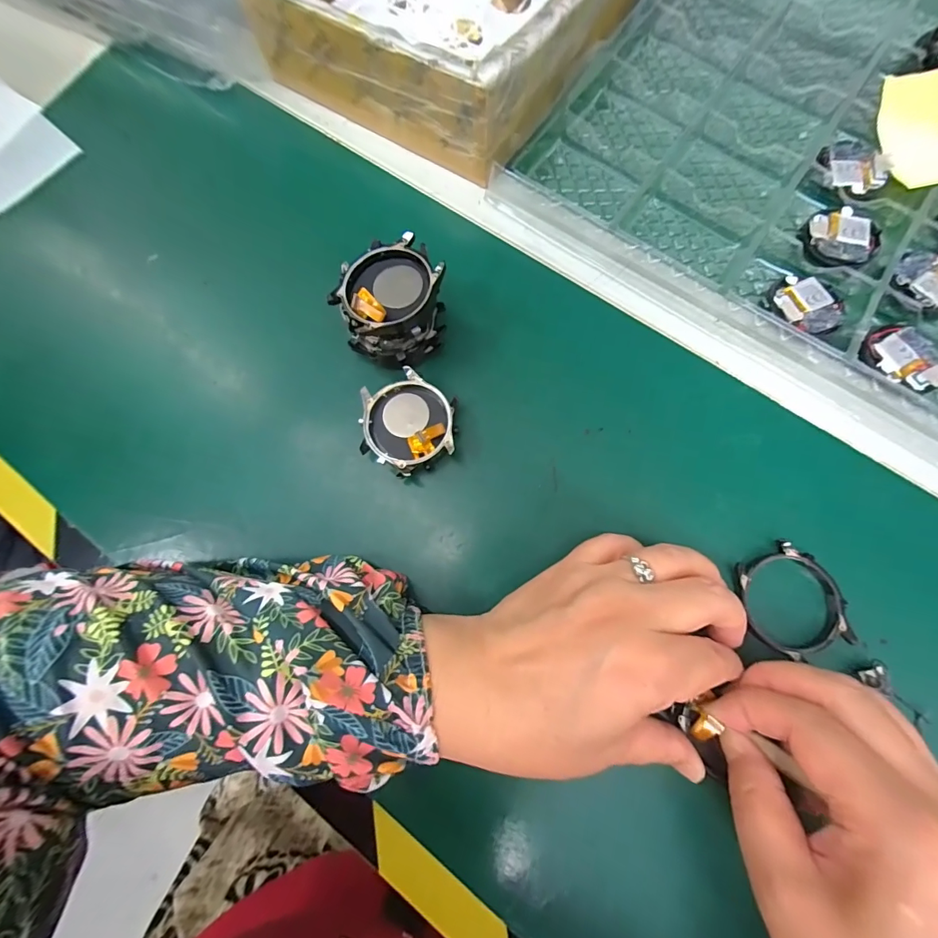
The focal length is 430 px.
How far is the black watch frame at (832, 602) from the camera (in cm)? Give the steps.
Opposite edges: (777, 540), (814, 653)
Real span ≈ 5.8 cm
Apparent span = √((814 - 777)² + (653 - 540)²) = 119 px
Distance from the camera = focal length × real span / apparent span = 430 × 5.8 / 119 = 21.0 cm
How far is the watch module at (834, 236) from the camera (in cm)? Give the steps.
Opposite edges: (798, 236), (879, 236)
Real span ≈ 4.9 cm
Apparent span = 879 - 798 = 81 px
Distance from the camera = focal length × real span / apparent span = 430 × 4.9 / 81 = 26.0 cm
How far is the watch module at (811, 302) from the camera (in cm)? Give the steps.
Opposite edges: (783, 281), (833, 330)
Real span ≈ 4.0 cm
Apparent span = √((833 - 783)² + (330 - 281)²) = 70 px
Distance from the camera = focal length × real span / apparent span = 430 × 4.0 / 70 = 24.6 cm
